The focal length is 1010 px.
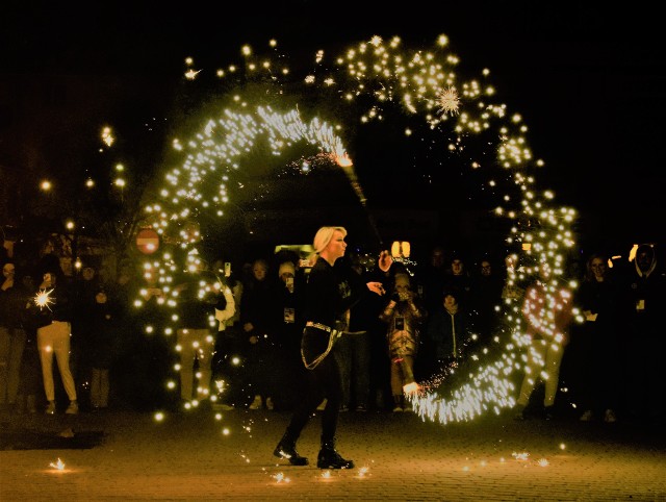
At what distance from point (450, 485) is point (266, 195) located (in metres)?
13.2

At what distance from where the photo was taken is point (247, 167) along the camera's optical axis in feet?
50.9

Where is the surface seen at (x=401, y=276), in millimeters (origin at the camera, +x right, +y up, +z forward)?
(899, -336, 13320)

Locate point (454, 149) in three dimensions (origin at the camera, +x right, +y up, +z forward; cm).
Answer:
(167, 139, 1388)

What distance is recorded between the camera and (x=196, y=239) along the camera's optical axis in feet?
44.6

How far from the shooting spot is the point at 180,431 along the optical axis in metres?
11.5

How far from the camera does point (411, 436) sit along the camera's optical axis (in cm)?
1111

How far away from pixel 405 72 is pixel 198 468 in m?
5.81

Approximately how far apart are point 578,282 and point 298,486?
20.5 feet

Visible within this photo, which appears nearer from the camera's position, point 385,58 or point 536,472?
point 536,472

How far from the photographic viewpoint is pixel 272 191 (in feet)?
68.0

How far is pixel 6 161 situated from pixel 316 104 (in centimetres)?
1440

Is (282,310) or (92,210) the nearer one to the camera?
(282,310)

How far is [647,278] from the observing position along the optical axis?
501 inches

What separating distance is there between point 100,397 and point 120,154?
5.63 metres

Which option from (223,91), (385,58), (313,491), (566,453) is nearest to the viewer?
(313,491)

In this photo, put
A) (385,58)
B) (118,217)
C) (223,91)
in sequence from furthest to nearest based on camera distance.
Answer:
1. (118,217)
2. (223,91)
3. (385,58)

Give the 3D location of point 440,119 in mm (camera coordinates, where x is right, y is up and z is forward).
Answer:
(1366, 1669, 12805)

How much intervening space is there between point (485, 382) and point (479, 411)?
85cm

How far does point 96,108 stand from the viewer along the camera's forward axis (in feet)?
80.1

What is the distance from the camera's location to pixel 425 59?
12.4 meters

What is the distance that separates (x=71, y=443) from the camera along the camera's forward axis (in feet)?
34.6

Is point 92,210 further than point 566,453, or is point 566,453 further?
point 92,210
